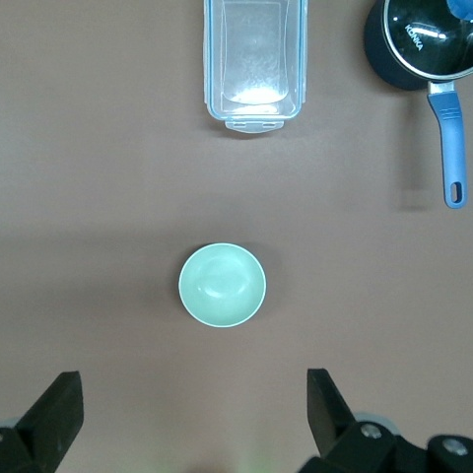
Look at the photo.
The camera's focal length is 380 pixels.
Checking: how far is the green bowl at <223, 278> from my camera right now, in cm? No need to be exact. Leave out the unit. 63
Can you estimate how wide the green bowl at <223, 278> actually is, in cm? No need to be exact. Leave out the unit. 14
